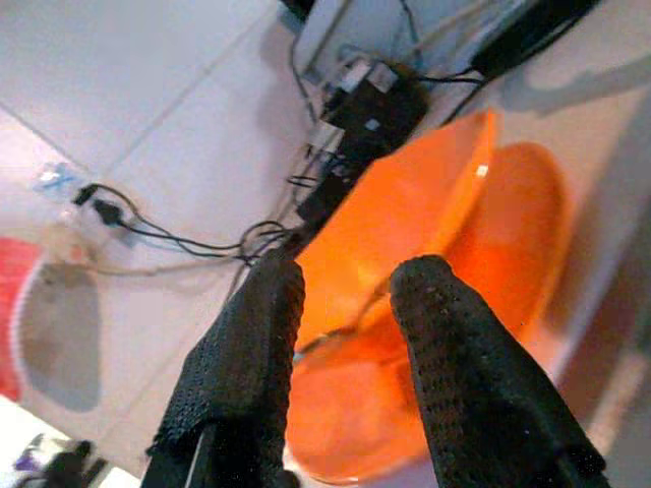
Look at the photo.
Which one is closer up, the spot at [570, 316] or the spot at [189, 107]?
spot at [570, 316]
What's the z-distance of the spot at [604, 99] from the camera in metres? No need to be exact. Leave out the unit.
0.25
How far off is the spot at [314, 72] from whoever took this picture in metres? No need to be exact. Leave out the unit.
0.80
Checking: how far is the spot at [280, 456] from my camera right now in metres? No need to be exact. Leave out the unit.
0.07
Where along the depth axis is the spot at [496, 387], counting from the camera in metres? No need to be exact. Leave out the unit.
0.06
